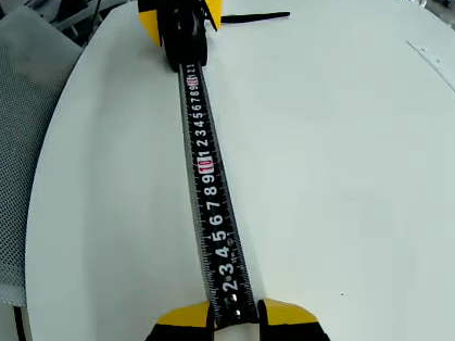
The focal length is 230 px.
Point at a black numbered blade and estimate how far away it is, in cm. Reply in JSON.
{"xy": [225, 269], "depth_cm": 12.2}
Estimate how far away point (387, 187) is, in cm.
14.9
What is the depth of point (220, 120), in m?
0.18
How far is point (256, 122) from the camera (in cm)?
17.8
